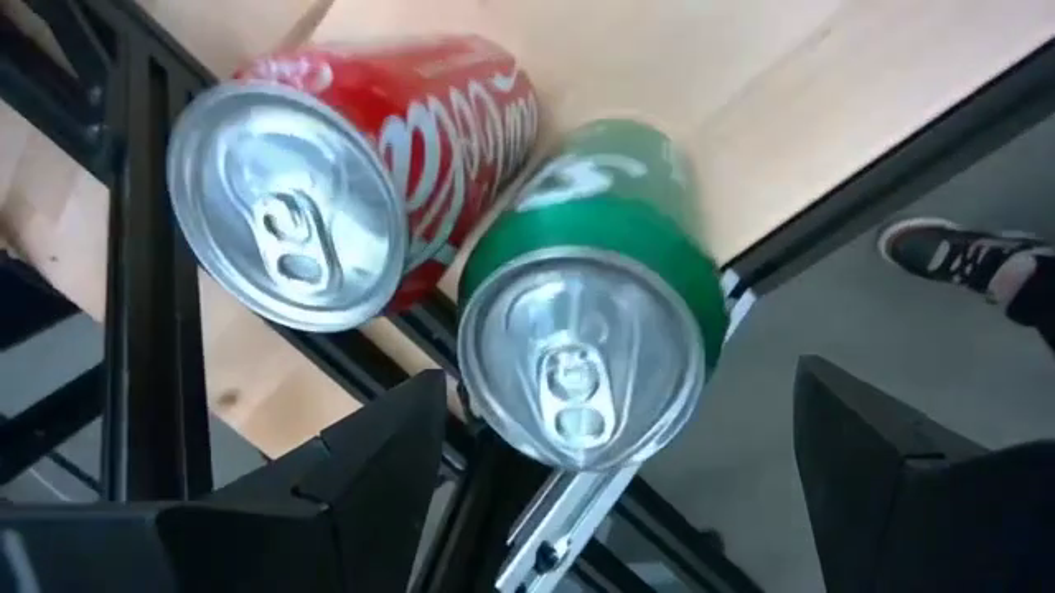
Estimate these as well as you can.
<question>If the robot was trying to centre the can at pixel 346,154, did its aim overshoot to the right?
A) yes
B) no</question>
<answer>A</answer>
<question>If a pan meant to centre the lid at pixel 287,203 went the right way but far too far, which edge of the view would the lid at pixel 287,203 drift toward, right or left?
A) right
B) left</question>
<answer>A</answer>
